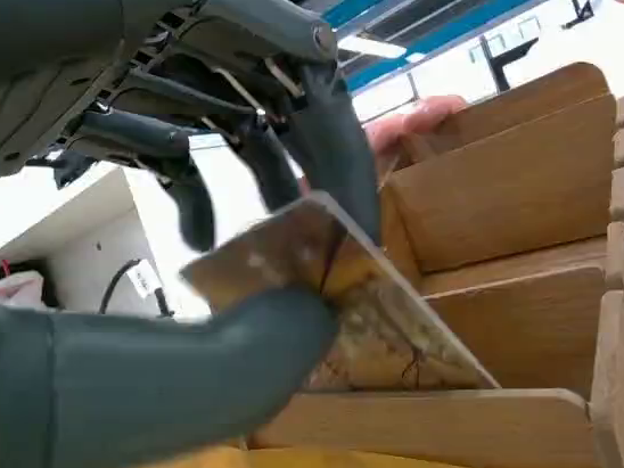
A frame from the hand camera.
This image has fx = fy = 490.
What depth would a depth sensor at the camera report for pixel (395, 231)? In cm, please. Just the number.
22.0
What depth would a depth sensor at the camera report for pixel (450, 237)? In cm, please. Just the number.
21.4
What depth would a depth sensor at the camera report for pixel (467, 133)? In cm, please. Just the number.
21.7
